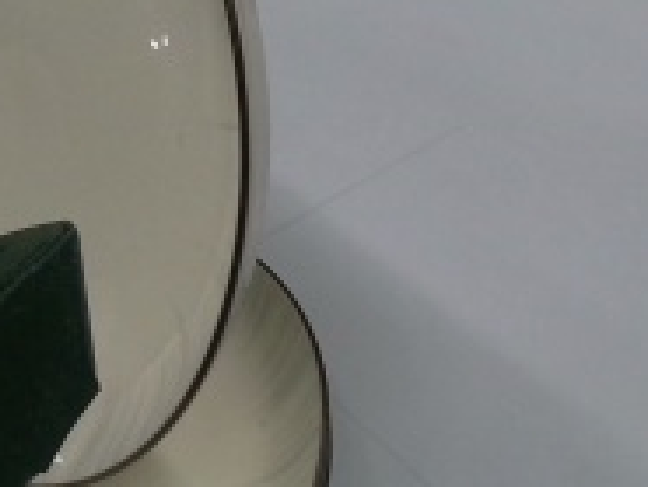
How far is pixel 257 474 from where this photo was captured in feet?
0.628

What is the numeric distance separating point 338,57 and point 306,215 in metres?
0.132

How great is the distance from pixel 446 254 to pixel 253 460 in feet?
0.372

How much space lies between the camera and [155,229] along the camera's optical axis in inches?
7.03

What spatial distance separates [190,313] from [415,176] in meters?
0.164

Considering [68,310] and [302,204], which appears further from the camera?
[302,204]

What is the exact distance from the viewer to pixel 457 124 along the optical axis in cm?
34.0

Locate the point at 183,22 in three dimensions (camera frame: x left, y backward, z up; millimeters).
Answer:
(30, -164, 47)

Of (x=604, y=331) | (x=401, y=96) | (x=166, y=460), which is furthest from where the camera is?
(x=401, y=96)

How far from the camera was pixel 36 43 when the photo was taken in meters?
0.195

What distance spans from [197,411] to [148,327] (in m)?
0.049

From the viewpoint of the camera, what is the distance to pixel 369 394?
230 millimetres

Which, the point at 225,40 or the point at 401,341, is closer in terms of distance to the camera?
the point at 225,40

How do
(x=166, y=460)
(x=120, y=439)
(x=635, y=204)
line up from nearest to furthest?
(x=120, y=439) < (x=166, y=460) < (x=635, y=204)

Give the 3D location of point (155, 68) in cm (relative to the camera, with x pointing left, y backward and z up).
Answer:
(3.7, -17.3, 3.9)

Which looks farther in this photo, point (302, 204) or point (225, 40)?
point (302, 204)

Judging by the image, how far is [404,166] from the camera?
31.8 cm

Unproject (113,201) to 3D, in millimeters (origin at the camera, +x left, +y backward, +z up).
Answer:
(51, -188, 10)

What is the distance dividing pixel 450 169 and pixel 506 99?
0.208ft

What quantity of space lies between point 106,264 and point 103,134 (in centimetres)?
3.1

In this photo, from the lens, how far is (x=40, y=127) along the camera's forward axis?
20.1 centimetres

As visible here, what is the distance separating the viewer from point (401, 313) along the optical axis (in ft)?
0.836

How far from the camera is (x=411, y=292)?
0.262m
